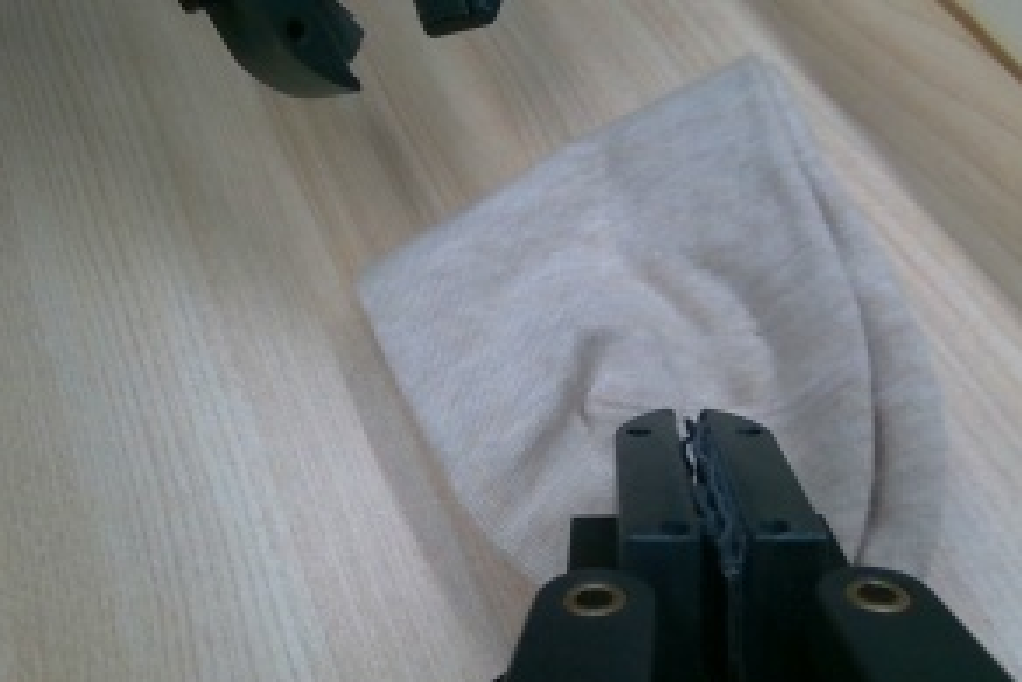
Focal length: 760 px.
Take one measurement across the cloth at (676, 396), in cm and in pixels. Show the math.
True size ≈ 7.2 cm
Opposite edges: (463, 503), (895, 287)
Size in the image = √((895 − 463)² + (503 − 287)²) = 483 px
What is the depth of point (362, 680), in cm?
12.9
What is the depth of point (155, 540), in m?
0.140
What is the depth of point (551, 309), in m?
0.125
